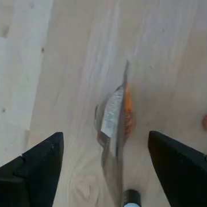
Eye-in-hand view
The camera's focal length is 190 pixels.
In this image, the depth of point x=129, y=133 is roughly 7.7 in.
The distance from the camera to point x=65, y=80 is 7.8 in.
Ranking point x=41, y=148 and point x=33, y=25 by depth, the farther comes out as point x=33, y=25.
